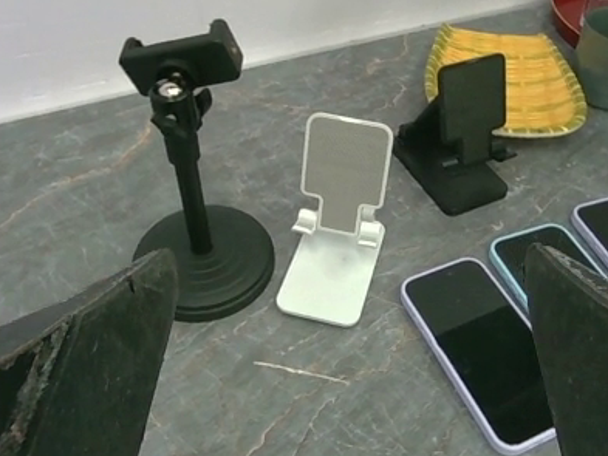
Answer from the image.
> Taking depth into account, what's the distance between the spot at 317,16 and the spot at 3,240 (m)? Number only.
0.433
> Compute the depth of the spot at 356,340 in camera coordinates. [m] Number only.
0.455
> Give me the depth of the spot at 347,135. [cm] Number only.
44.0
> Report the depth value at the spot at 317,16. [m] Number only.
0.736
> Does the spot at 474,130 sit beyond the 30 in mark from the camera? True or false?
False
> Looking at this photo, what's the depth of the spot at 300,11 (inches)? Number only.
28.4
